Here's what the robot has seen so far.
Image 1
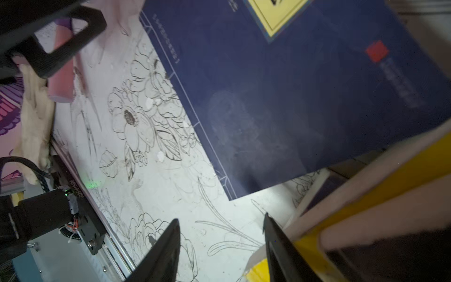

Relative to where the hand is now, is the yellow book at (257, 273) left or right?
Should be right.
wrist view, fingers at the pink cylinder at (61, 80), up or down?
Up, in the image.
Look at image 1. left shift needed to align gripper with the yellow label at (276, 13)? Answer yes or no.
No
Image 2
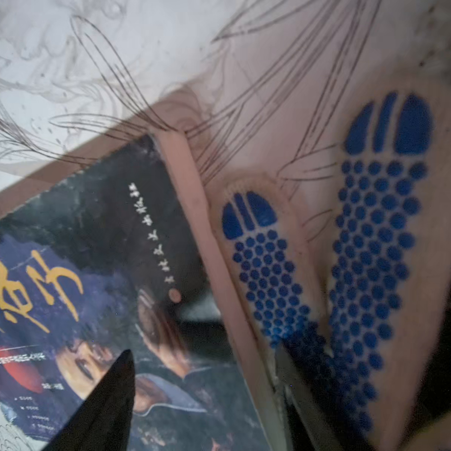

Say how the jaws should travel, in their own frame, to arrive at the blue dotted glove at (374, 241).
0.041 meters right, 0.056 meters up and 0.010 meters back to reach the blue dotted glove at (374, 241).
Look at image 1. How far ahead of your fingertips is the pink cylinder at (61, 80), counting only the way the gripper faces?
The pink cylinder at (61, 80): 0.165 meters.
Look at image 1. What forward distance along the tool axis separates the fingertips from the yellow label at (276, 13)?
0.051 meters from the fingertips.
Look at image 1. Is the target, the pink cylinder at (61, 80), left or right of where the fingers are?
Left.
